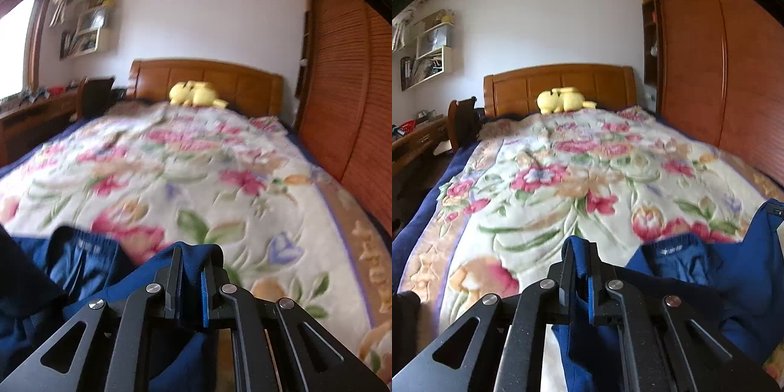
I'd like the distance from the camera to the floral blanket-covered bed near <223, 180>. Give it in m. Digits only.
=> 0.531
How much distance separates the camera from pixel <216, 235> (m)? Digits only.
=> 0.354
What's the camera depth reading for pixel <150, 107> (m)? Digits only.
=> 1.280
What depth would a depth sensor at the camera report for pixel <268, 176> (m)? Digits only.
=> 0.564
